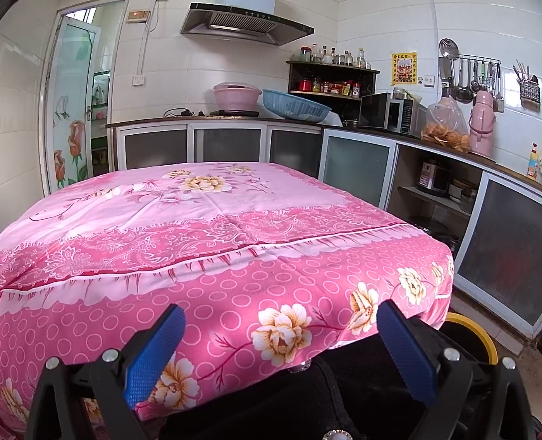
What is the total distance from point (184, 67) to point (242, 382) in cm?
202.7

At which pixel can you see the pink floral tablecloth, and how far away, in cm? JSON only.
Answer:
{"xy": [219, 223], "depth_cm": 35.1}

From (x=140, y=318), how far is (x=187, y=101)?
1894 millimetres

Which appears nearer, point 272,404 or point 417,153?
point 272,404

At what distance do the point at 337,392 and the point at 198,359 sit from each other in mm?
115

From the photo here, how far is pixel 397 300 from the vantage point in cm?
21.0

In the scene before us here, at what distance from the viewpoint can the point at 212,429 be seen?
116mm

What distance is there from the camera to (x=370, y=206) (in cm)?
50.7

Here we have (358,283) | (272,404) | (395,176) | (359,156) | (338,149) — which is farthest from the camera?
(338,149)

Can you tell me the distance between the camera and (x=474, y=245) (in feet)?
2.641

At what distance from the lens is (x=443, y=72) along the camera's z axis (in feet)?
3.707

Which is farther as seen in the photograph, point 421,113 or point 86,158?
point 86,158

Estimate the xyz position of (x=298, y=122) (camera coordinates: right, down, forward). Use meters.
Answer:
(0.186, -0.677, 1.544)

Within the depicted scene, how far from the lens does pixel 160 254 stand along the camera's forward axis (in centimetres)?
25.3

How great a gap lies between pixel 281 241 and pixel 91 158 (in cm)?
253.4

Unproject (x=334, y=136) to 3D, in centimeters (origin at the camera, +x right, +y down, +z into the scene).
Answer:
(43.5, -58.9, 154.3)

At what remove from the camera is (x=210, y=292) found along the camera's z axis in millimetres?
180

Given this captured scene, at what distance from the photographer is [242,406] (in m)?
0.134
